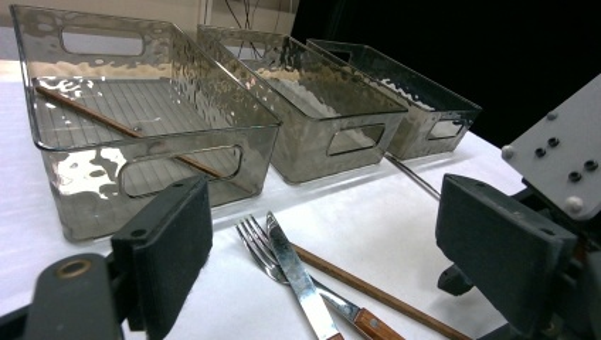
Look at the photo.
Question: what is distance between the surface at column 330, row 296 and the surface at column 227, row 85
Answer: about 212 millimeters

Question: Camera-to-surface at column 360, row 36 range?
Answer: about 1325 millimeters

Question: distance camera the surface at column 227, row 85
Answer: about 300 millimeters

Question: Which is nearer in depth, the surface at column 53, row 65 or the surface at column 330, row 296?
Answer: the surface at column 330, row 296

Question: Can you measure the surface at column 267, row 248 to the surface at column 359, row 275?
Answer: about 75 millimeters

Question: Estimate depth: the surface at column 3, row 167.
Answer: about 232 millimeters

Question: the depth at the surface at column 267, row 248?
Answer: about 235 millimeters

